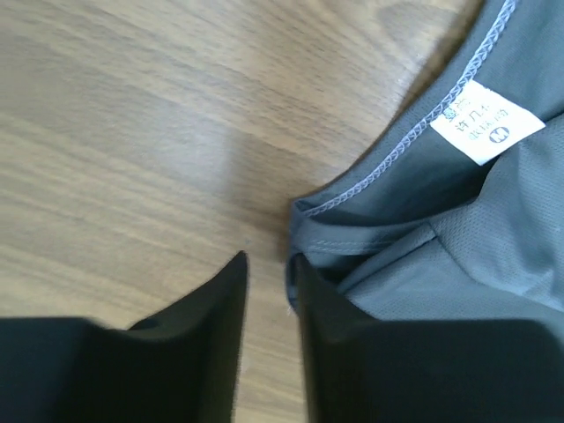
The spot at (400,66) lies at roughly 126 mm from the camera.
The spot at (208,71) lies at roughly 128 mm from the camera.
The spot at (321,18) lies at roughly 119 mm from the camera.
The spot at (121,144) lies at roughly 141 mm from the camera.
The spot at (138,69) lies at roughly 127 mm from the camera.
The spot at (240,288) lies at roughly 122 mm from the camera.
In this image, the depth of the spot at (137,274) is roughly 172 mm.
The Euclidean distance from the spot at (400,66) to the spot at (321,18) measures 34 mm.
